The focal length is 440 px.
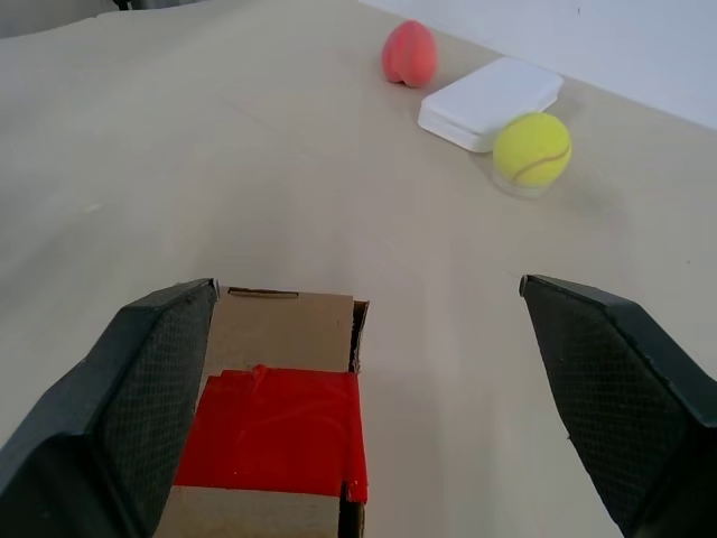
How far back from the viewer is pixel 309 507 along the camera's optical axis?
137mm

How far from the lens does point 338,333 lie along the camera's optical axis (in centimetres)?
19.1

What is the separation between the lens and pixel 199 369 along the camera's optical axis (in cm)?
9.2

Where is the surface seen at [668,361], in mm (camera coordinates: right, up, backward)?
(46, -14, -64)

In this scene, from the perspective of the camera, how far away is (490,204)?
36.7 cm

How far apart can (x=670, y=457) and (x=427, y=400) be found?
17.5cm

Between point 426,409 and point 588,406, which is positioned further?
point 426,409

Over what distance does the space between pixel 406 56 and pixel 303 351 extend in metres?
0.417

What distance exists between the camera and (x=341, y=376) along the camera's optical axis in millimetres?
174

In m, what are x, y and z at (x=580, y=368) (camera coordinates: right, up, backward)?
(0.041, -0.018, -0.079)

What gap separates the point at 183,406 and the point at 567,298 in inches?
2.93

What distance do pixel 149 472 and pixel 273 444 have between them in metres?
0.090

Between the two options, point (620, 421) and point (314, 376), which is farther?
point (314, 376)

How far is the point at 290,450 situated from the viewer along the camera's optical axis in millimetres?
150

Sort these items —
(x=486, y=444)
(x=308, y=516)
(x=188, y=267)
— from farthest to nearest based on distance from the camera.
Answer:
(x=188, y=267) → (x=486, y=444) → (x=308, y=516)

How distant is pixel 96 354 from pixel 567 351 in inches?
3.17

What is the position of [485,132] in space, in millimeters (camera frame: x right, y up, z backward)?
(125, 126, -412)

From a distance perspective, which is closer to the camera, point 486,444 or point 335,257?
point 486,444

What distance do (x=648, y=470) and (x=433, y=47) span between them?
518 millimetres

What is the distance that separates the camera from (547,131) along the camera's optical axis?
0.353 m

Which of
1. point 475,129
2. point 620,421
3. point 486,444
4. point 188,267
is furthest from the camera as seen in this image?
point 475,129

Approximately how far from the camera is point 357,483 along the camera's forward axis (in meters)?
0.142

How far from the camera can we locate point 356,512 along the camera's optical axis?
0.453ft
